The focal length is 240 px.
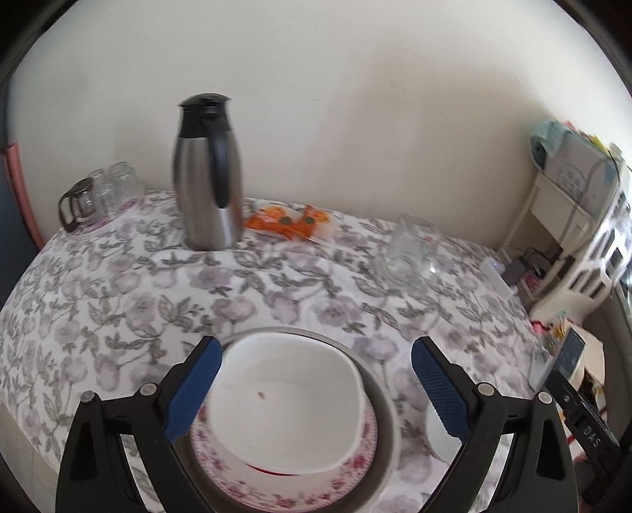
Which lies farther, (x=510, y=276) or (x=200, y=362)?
(x=510, y=276)

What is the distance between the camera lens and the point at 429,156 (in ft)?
1.570

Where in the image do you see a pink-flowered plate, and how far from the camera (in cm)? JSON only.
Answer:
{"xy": [236, 469], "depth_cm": 16.6}

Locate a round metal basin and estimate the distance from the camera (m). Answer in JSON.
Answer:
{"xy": [386, 400], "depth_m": 0.220}

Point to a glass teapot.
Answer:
(85,205)

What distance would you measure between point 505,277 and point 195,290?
0.631 m

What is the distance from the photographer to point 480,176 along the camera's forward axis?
0.484 meters

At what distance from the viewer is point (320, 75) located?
0.380 metres

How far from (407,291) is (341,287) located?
0.405ft

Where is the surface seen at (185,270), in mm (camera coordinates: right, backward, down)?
(-217, -367, -2)

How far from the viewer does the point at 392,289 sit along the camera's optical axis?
1.348 feet

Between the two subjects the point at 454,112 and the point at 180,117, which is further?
the point at 180,117

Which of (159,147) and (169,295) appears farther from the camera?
(159,147)

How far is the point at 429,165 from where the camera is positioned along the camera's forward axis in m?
0.494

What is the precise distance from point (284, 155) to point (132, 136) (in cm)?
46.1

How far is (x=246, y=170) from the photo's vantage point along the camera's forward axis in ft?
1.772

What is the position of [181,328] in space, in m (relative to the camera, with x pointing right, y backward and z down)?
(-0.192, -0.303, 0.082)

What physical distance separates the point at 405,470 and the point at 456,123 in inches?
25.66

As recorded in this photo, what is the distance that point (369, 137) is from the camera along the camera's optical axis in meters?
0.469

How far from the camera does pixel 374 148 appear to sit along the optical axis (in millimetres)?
487
